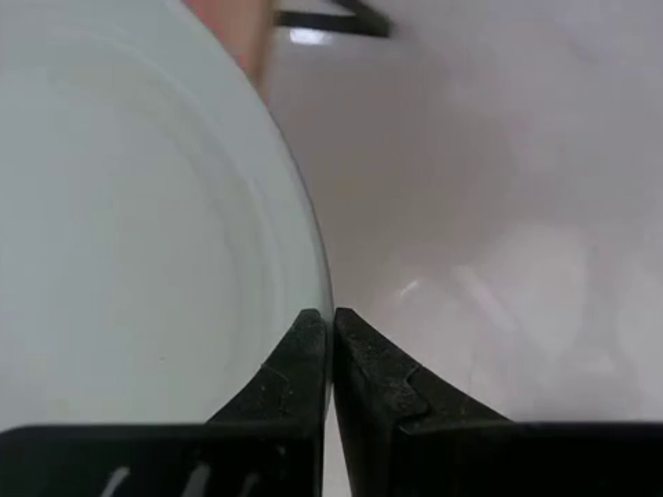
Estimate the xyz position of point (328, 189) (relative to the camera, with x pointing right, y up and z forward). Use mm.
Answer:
(-3, 45, 344)

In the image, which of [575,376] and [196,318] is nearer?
[196,318]

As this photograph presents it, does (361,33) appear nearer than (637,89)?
No

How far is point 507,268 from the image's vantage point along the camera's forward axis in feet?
0.973

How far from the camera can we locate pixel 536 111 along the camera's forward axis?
0.901 ft

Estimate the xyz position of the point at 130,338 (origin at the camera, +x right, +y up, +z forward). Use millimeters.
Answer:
(-69, -31, 148)

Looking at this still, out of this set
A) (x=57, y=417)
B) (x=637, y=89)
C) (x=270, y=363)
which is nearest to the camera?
(x=270, y=363)

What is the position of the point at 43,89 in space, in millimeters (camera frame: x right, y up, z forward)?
(-89, 50, 131)

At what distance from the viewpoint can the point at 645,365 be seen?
272 mm

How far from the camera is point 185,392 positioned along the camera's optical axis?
0.484ft

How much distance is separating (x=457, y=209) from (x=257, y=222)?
20.2 centimetres

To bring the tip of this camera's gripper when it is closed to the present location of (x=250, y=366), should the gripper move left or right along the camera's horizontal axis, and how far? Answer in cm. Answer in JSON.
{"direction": "left", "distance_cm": 2.7}

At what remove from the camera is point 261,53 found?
19.0 cm

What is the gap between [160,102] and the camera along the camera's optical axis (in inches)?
5.00

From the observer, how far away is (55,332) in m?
0.154

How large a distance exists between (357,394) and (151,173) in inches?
3.76

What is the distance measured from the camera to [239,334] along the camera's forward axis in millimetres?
141

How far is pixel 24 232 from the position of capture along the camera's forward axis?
5.77 inches

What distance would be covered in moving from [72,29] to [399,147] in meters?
0.227

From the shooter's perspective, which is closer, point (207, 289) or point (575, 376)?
point (207, 289)

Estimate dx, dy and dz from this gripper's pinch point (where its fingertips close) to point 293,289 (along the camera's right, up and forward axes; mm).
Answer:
(-12, 8, 23)

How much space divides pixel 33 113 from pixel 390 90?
23.1 centimetres

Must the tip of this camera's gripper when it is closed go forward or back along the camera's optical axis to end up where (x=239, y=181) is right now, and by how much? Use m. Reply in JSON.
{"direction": "forward", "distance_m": 0.020}

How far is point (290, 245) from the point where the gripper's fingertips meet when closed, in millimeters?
32

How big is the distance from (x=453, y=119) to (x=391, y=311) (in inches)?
5.53

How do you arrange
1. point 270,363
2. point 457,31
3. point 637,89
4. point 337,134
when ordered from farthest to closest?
point 337,134, point 457,31, point 637,89, point 270,363

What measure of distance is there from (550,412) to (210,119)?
0.286 meters
